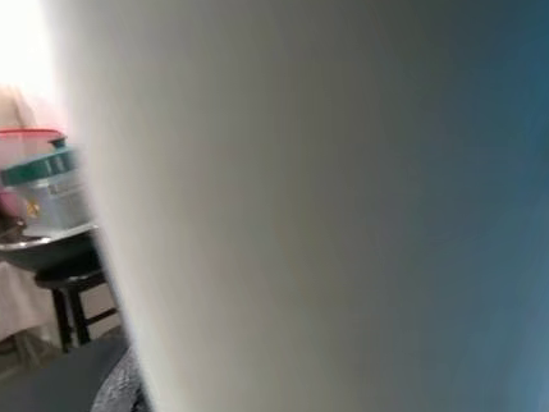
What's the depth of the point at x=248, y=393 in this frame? 6.8 centimetres
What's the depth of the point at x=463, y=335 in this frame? 6.3 centimetres
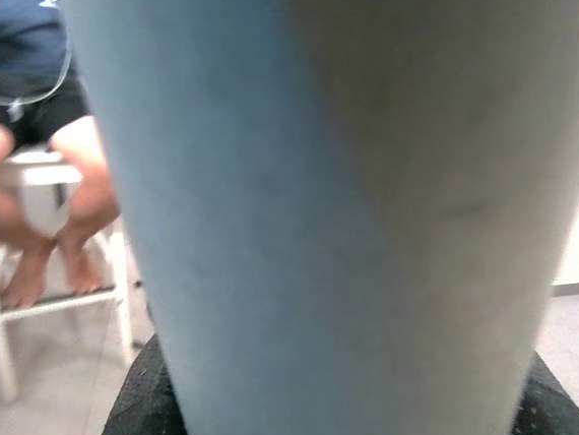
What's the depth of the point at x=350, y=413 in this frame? 6.4 centimetres
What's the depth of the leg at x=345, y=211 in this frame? 5.5 centimetres
